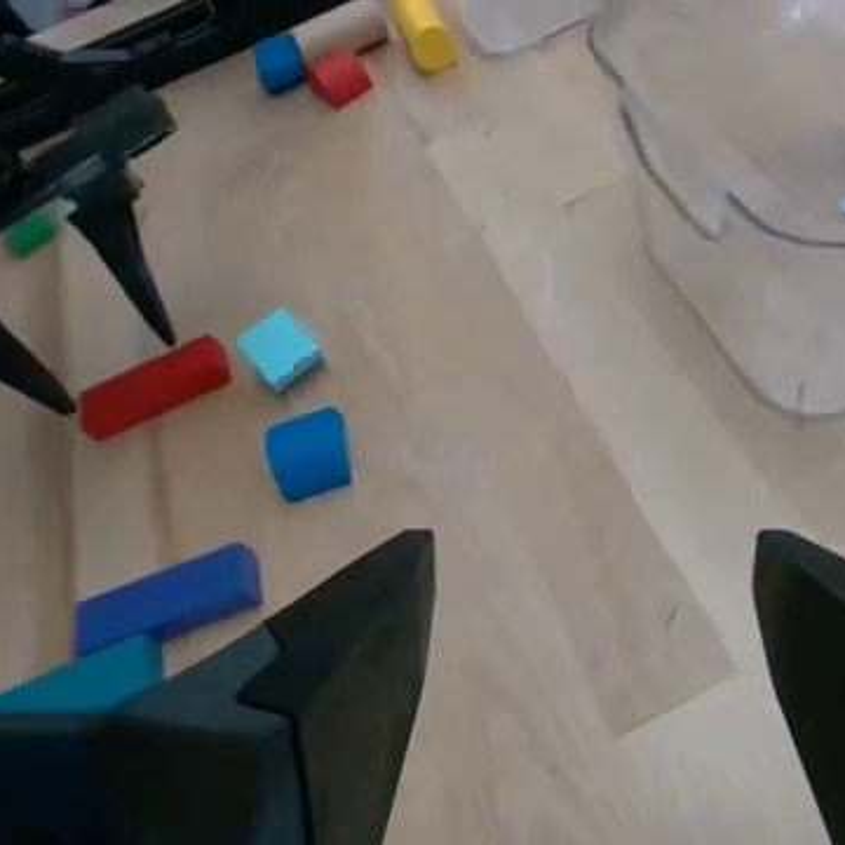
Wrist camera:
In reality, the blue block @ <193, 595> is 2.8 centimetres wide.
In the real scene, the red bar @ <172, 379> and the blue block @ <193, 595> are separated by 12.4 centimetres, point to point.
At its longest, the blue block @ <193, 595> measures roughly 7.8 centimetres.
